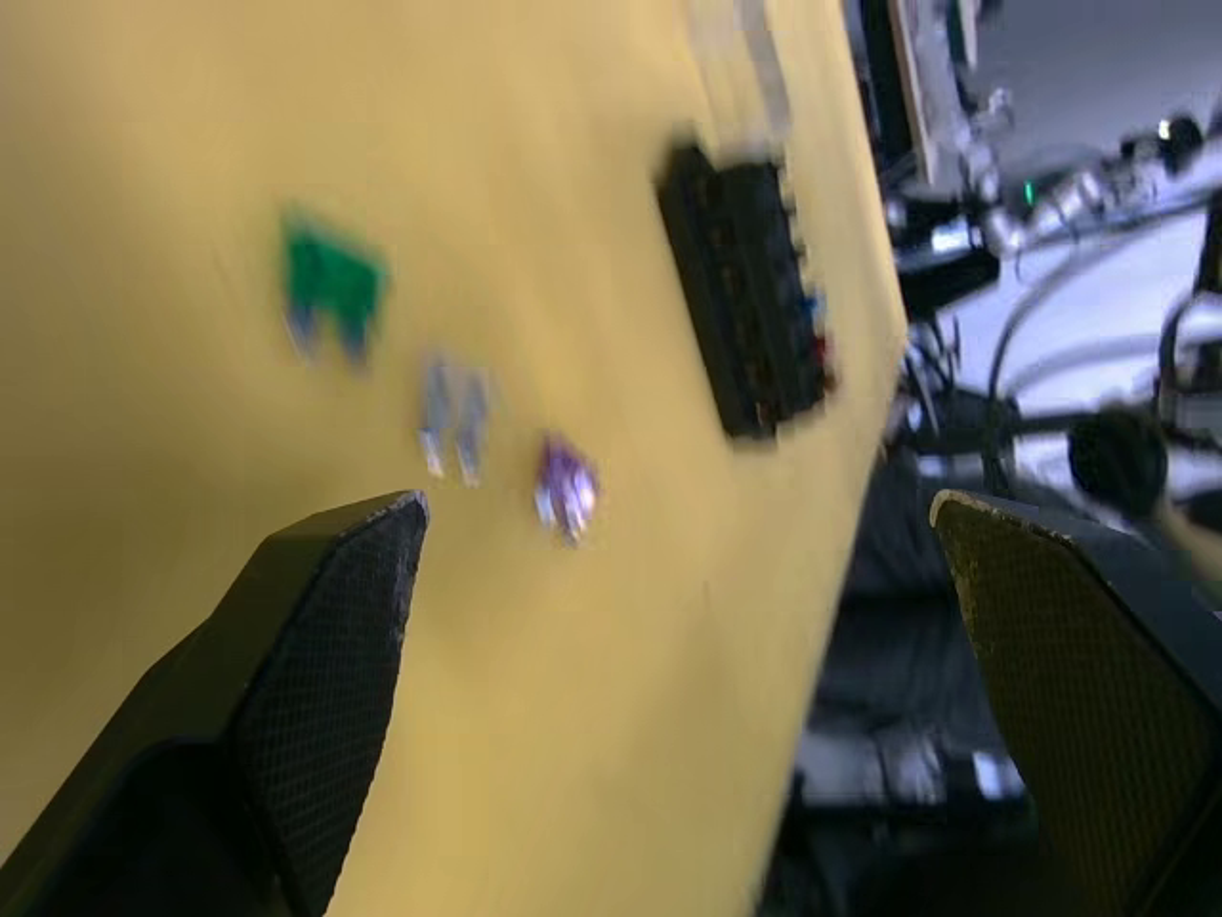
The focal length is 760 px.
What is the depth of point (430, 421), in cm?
13.9
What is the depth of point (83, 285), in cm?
9.2
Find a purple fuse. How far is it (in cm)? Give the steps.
Location: (566, 488)
Opposite edges: (560, 529), (573, 450)
Span in pixels = √((573 - 560)² + (529 - 450)²) = 80 px
True span ≈ 1.9 cm
Depth = focal length × true span / span in pixels = 760 × 1.9 / 80 = 18.1 cm
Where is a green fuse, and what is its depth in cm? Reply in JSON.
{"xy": [337, 281], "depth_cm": 12.5}
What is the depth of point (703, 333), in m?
0.248
